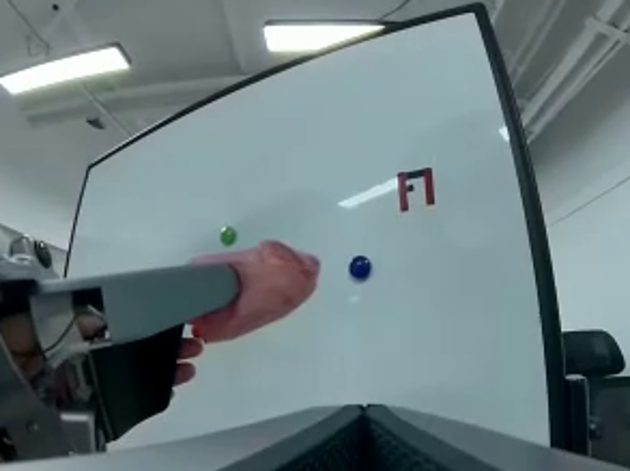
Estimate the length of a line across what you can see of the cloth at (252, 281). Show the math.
Actual span ~ 4.8 cm
Edges: (244, 250), (264, 328)
Span in the image = sqrt((264 - 244)**2 + (328 - 250)**2) = 81 px
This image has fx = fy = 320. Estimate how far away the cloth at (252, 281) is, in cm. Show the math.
Distance = focal length * actual span / span in the image = 320 * 4.8 / 81 = 19.0 cm
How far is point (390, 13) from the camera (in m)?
2.37
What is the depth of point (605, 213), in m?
2.15
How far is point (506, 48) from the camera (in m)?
2.56
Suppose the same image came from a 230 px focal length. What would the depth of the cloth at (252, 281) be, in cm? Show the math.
Distance = focal length * actual span / span in the image = 230 * 4.8 / 81 = 13.6 cm
